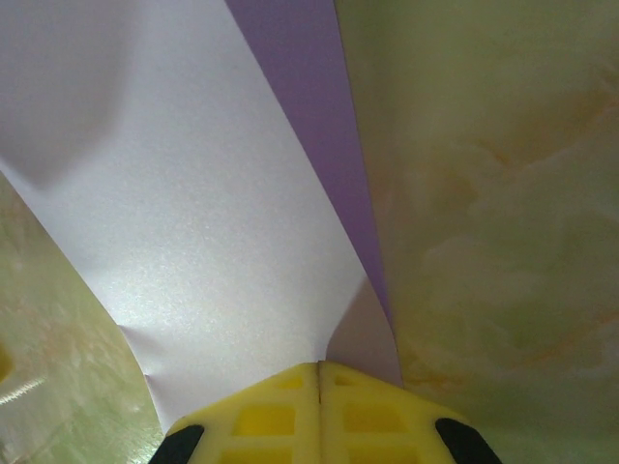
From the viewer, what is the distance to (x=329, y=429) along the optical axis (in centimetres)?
6.1

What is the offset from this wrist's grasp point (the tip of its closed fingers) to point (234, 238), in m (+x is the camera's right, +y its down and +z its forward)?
(-0.021, -0.035, 0.001)

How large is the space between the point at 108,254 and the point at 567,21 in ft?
0.44

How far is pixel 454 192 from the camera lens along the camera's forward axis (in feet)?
0.22

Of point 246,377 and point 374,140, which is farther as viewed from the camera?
point 246,377

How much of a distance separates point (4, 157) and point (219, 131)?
11.9cm

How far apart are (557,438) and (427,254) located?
41 millimetres

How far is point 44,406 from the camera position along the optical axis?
0.21 m

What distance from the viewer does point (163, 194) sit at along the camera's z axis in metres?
0.10

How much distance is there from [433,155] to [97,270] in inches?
4.94

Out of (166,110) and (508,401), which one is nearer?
(508,401)

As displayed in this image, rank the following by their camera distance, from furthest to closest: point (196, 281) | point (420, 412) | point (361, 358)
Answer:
point (196, 281), point (361, 358), point (420, 412)

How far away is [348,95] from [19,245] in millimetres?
174

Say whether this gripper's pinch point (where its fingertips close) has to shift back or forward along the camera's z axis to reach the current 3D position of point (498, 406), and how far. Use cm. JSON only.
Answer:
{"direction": "back", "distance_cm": 2.0}

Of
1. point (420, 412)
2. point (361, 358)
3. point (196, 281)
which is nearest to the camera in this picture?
point (420, 412)

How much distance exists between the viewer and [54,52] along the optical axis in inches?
4.44

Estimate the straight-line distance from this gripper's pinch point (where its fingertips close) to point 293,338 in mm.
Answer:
12

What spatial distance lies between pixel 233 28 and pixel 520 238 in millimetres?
69

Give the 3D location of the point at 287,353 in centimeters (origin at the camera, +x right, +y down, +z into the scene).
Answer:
(-0.6, 3.1, 9.8)

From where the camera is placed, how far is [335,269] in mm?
82

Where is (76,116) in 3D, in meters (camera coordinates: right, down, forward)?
(-0.073, -0.036, 0.116)

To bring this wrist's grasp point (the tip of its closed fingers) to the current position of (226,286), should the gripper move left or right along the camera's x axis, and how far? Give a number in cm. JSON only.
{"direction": "left", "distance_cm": 2.5}

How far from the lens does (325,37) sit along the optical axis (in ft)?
0.23

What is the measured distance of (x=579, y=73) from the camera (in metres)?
0.05

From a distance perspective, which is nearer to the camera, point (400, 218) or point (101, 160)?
point (400, 218)

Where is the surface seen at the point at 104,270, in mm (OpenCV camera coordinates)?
(-74, 13, 133)

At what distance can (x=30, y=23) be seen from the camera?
0.12m
